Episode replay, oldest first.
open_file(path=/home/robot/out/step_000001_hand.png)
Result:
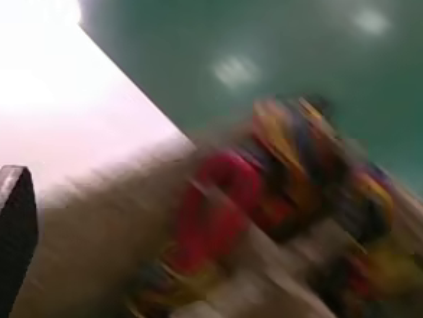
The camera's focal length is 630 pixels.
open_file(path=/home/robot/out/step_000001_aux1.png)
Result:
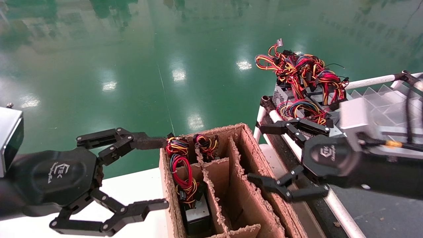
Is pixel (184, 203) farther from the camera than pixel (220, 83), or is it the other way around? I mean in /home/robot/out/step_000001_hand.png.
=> Pixel (220, 83)
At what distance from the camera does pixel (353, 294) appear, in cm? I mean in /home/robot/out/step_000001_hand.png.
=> 40.6 centimetres
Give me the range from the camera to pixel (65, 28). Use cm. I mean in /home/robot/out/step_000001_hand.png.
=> 99.6 centimetres
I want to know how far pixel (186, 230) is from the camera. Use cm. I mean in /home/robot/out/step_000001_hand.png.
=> 42.2 centimetres
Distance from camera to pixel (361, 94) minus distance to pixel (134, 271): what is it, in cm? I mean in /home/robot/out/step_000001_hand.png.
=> 172.9 centimetres
